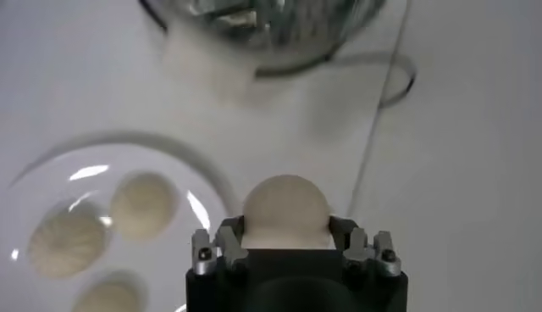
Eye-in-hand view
Input: Depth of point column 477, row 276 minus depth of point column 19, row 209 (cm)? No need to be exact. Use a full sentence.
Output: Point column 477, row 276 sits deeper in the scene than point column 19, row 209, by 23 cm.
Input: Depth of point column 426, row 234 from the viewer (cm)? No need to be exact. Use a full sentence.
Output: Judging by eye, point column 426, row 234 is 58 cm from the camera.
Input: What's farther from the viewpoint: point column 35, row 33 or point column 384, row 63? Use a full sentence.
Output: Comparing point column 384, row 63 and point column 35, row 33, the more distant object is point column 384, row 63.
Input: Guess how far point column 113, row 56 is from the lens. (in cm) No need to be exact. Use a full sentence.
Output: The camera is separated from point column 113, row 56 by 43 cm.
Input: What distance separates point column 118, row 106 from the camera (cm)? No need to be exact. Use a full sentence.
Output: From the viewpoint of this photo, point column 118, row 106 is 43 cm away.
Input: What's the spatial distance between point column 19, row 209 and point column 477, row 276 (cm)? No need to be exact. Use a full sentence.
Output: The vector from point column 19, row 209 to point column 477, row 276 has a length of 85 cm.
Input: In the actual world, point column 113, row 56 is how far from point column 384, row 63 (cm)? No need to be exact. Reply in plain English.
Output: Straight-line distance, point column 113, row 56 to point column 384, row 63: 52 cm.
